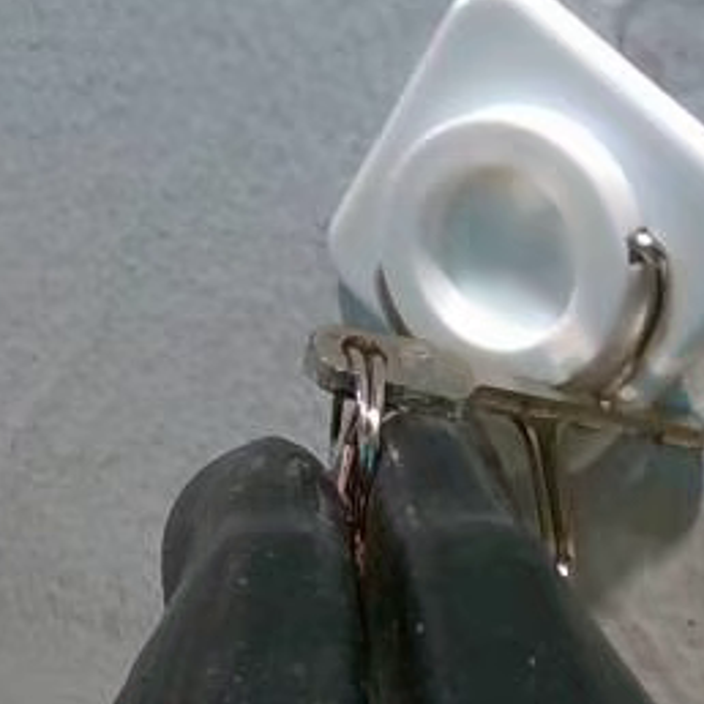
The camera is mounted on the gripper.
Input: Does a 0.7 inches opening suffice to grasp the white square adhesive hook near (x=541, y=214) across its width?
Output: No
